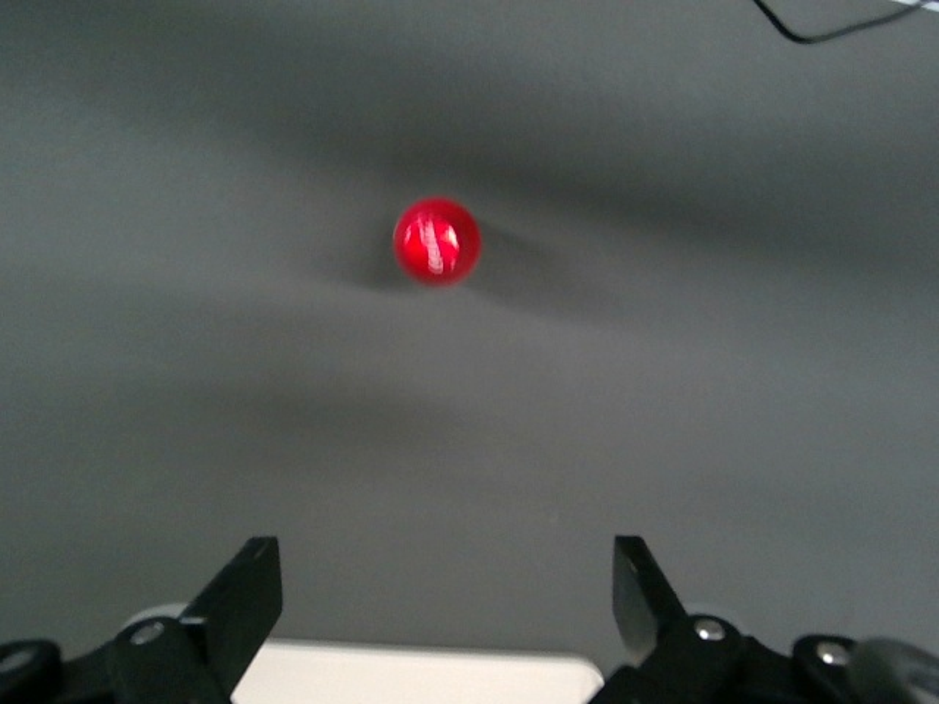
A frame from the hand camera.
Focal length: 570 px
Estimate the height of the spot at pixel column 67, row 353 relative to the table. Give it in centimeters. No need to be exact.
It's 0 cm up.
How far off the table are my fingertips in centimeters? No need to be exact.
I'd estimate 29 cm.
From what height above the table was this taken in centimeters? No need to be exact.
The camera is at 43 cm.
